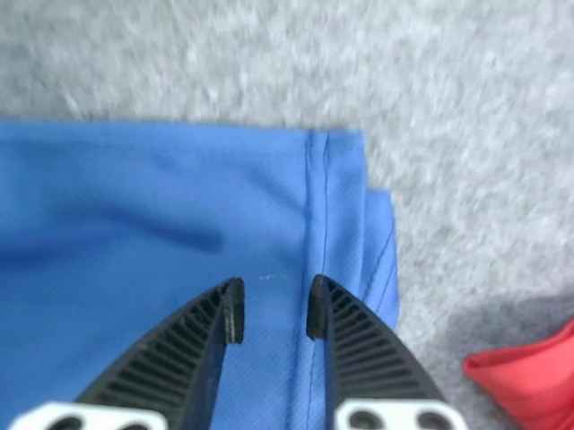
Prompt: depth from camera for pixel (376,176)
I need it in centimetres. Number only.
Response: 14.6

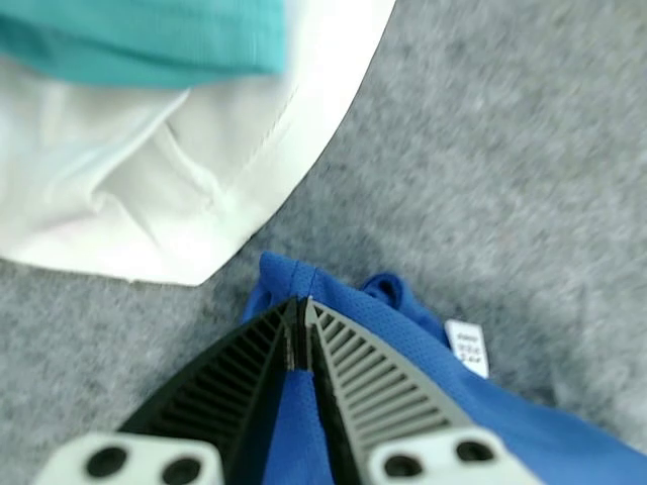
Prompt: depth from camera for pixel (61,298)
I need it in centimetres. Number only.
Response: 13.4

